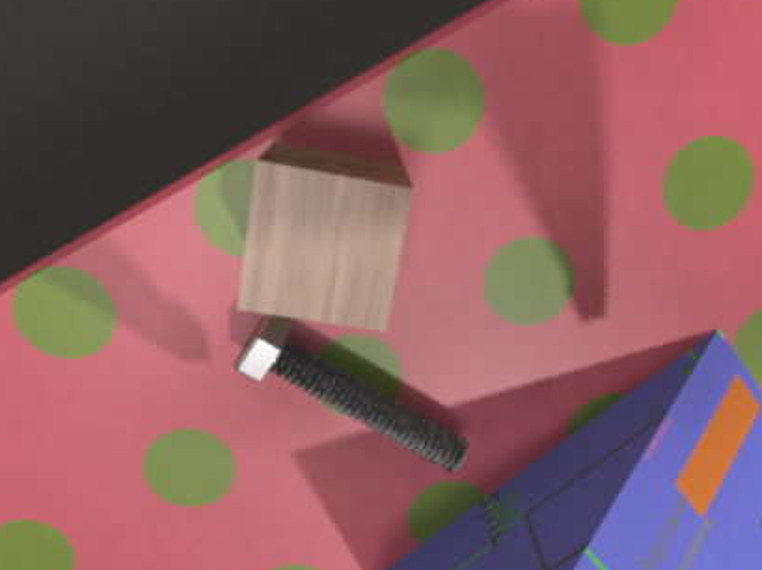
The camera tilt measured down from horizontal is 72 deg.
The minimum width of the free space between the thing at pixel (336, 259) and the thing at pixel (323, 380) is 8 mm.
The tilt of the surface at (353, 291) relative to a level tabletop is 0 deg.
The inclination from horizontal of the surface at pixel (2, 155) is 0 deg.
